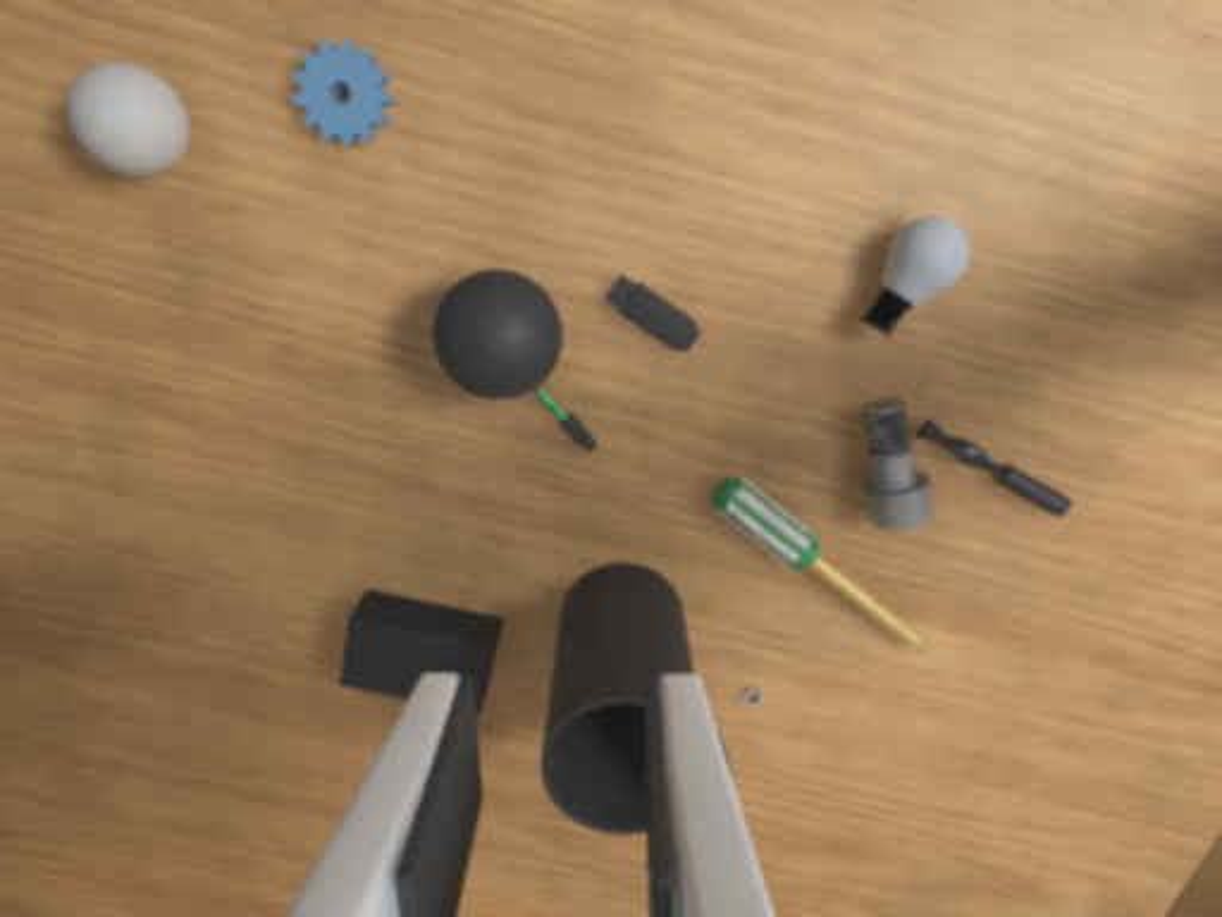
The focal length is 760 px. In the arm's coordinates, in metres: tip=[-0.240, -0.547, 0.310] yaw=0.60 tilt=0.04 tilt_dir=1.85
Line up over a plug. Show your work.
Plug: pixel (571, 423)
Spot straight below the gripper: (598, 370)
Gap right in the picture ≈ -0.013 m
Gap up in the picture ≈ -0.024 m
Picture right, in the arm's axes = (cos(yaw), sin(yaw)) = (cos(0.60), sin(0.60)) = (0.825, 0.565)
Picture up, in the arm's axes = (-sin(yaw), cos(yaw)) = (-0.565, 0.825)
Move = gap right × picture right + gap up × picture up = -0.013 × (0.825, 0.565) + (-0.024) × (-0.565, 0.825) = (0.003, -0.027) m
New position = tip + move = (-0.240, -0.547) + (0.003, -0.027) = (-0.237, -0.574) m
Distance to move = √(0.003² + (-0.027)²) = 0.027 m
Lined up before the move (within 0.02 m)? 0.027 ≥ 0.02, so no
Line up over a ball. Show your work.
Ball: pixel (497, 335)
Spot straight below the gripper: (598, 370)
Gap right in the picture ≈ -0.039 m
Gap up in the picture ≈ 0.027 m
Picture right, in the arm's axes = (cos(yaw), sin(yaw)) = (cos(0.60), sin(0.60)) = (0.825, 0.565)
Picture up, in the arm's axes = (-sin(yaw), cos(yaw)) = (-0.565, 0.825)
Move = gap right × picture right + gap up × picture up = -0.039 × (0.825, 0.565) + 0.027 × (-0.565, 0.825) = (-0.047, 0.000) m
New position = tip + move = (-0.240, -0.547) + (-0.047, 0.000) = (-0.287, -0.547) m
Distance to move = √((-0.047)² + 0.000²) = 0.047 m
Lined up before the move (within 0.02 m)? 0.047 ≥ 0.02, so no
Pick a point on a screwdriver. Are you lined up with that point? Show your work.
Screwdriver: pixel (800, 550)
Spot straight below the gripper: (598, 370)
Gap right in the picture ≈ 0.099 m
Gap up in the picture ≈ -0.086 m
Picture right, in the arm's axes = (cos(yaw), sin(yaw)) = (cos(0.60), sin(0.60)) = (0.825, 0.565)
Picture up, in the arm's axes = (-sin(yaw), cos(yaw)) = (-0.565, 0.825)
Move = gap right × picture right + gap up × picture up = 0.099 × (0.825, 0.565) + (-0.086) × (-0.565, 0.825) = (0.130, -0.015) m
New position = tip + move = (-0.240, -0.547) + (0.130, -0.015) = (-0.110, -0.562) m
Distance to move = √(0.130² + (-0.015)²) = 0.131 m
Lined up (within 0.02 m)? 0.131 ≥ 0.02, so no
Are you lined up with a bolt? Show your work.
Bolt: pixel (893, 471)
Spot straight below the gripper: (598, 370)
Gap right in the picture ≈ 0.138 m
Gap up in the picture ≈ -0.043 m
Picture right, in the arm's axes = (cos(yaw), sin(yaw)) = (cos(0.60), sin(0.60)) = (0.825, 0.565)
Picture up, in the arm's axes = (-sin(yaw), cos(yaw)) = (-0.565, 0.825)
Move = gap right × picture right + gap up × picture up = 0.138 × (0.825, 0.565) + (-0.043) × (-0.565, 0.825) = (0.138, 0.042) m
New position = tip + move = (-0.240, -0.547) + (0.138, 0.042) = (-0.102, -0.505) m
Distance to move = √(0.138² + 0.042²) = 0.144 m
Lined up (within 0.02 m)? 0.144 ≥ 0.02, so no
